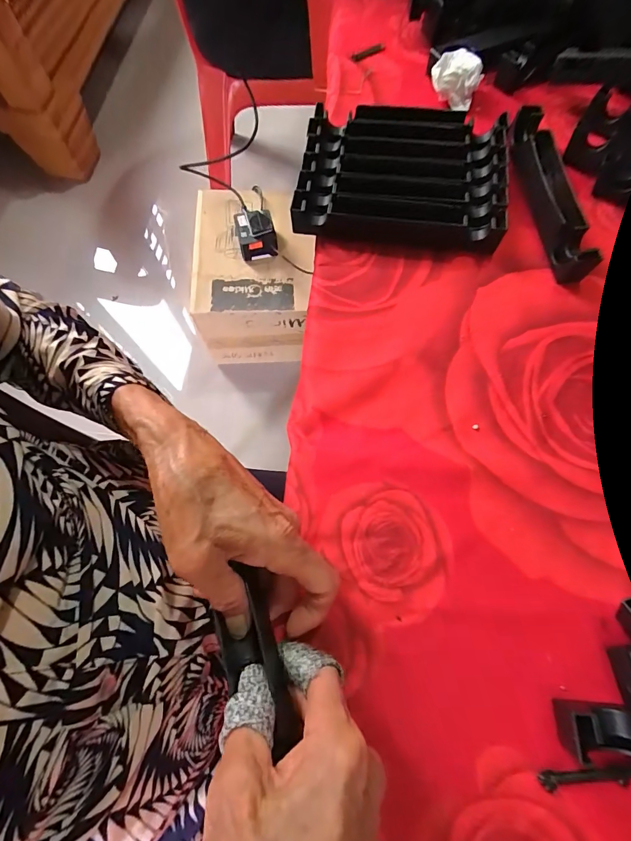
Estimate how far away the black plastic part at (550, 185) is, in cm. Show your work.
Endpoints: (517, 112), (584, 278)
True size ~ 18.1 cm
Size in pixels = sqrt((584 - 517)**2 + (278 - 112)**2) = 179 px
Focal length ~ 370 px
Distance from the camera = focal length * true size / size in pixels = 370 * 18.1 / 179 = 37.4 cm
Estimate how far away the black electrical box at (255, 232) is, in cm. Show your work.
Endpoints: (247, 210), (247, 262)
True size ~ 10.4 cm
Size in pixels = 262 - 210 = 52 px
Distance from the camera = focal length * true size / size in pixels = 370 * 10.4 / 52 = 74.0 cm
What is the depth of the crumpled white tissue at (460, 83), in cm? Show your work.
Endpoints: (460, 48), (460, 111)
True size ~ 7.4 cm
Size in pixels = 111 - 48 = 63 px
Distance from the camera = focal length * true size / size in pixels = 370 * 7.4 / 63 = 43.5 cm
